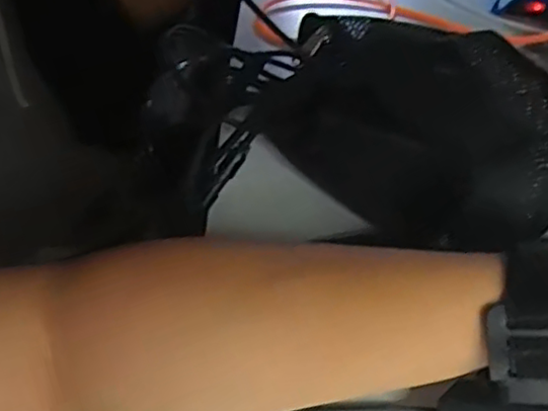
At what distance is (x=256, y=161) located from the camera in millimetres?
413

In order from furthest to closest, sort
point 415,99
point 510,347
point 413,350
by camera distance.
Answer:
1. point 415,99
2. point 413,350
3. point 510,347

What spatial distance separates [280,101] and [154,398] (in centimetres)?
22.6

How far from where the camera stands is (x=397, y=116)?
0.421m

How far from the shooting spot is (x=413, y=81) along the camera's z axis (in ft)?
1.387

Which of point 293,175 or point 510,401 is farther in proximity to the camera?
point 293,175

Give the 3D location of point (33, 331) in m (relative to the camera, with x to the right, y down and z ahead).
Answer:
(-0.093, 0.049, 0.273)

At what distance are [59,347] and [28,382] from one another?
1.7 centimetres

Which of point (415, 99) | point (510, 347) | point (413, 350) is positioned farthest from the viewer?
point (415, 99)

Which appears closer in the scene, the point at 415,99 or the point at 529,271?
the point at 529,271

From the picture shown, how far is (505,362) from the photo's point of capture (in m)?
0.237

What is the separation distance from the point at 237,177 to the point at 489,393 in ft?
0.660

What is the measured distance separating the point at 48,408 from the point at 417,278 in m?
0.154

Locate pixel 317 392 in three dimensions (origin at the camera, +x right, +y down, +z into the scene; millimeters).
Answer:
(18, 76, 275)

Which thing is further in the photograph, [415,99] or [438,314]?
[415,99]

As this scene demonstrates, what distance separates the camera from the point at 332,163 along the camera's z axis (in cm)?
42.6

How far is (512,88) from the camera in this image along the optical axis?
0.413m

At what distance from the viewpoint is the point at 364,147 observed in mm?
423

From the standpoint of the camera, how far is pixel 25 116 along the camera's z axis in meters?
1.211

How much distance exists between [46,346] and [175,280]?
5.6cm

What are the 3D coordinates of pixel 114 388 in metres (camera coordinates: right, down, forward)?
(-0.063, 0.073, 0.278)

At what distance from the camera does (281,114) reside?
443 mm

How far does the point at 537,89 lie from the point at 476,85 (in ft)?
0.126
